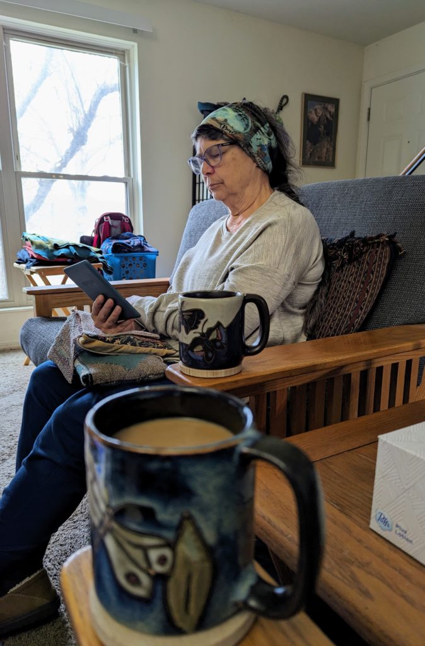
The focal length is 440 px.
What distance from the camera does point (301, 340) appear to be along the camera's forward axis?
3.71ft

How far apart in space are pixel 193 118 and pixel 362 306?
2.75m

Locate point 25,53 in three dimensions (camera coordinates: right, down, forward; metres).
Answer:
(-1.22, -1.76, 2.88)

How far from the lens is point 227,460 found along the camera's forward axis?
249 mm

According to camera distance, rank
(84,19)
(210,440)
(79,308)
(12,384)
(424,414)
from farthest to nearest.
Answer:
(84,19) > (12,384) > (79,308) > (424,414) > (210,440)

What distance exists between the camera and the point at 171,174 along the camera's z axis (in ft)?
10.9

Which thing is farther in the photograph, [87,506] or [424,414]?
[87,506]

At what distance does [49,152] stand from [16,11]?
0.81 m

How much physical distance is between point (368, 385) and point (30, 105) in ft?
9.90

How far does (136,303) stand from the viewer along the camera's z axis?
122 cm

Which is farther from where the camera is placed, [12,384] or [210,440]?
[12,384]

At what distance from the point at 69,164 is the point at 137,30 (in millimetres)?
1014

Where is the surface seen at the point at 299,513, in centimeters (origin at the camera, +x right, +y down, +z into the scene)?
(5, 10, 24)

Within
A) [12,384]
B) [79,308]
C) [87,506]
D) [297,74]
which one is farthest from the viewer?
[297,74]

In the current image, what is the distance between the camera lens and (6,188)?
2938 millimetres

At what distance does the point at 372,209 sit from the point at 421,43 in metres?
3.28

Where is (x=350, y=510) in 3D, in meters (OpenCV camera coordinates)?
(0.15, 0.21, 0.49)

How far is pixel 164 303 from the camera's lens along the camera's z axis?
1.14 meters

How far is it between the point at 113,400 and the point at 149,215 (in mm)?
3138

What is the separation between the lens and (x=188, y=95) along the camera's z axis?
128 inches

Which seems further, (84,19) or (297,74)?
(297,74)

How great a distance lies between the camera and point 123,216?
3.04 metres

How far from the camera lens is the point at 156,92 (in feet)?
10.3
